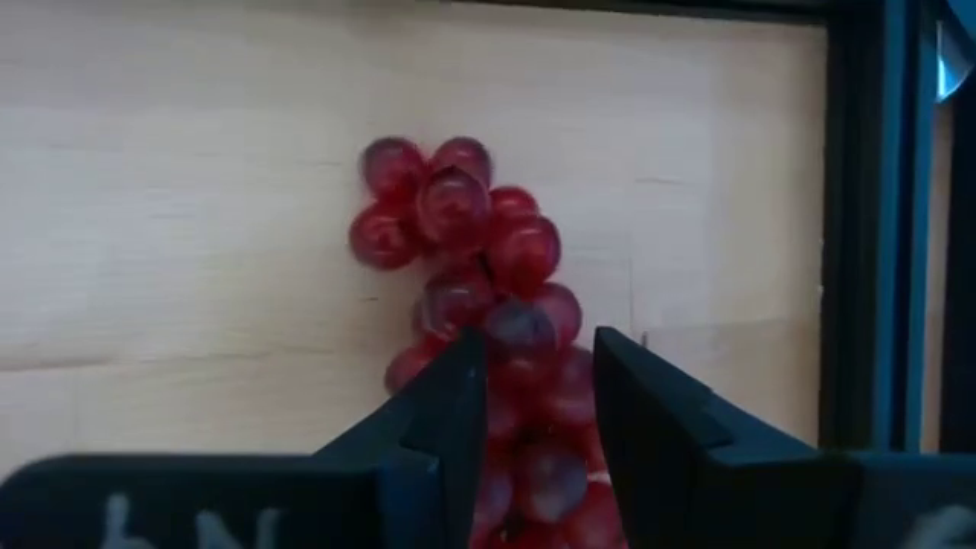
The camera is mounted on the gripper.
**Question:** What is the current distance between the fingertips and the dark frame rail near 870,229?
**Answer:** Approx. 13.1 centimeters.

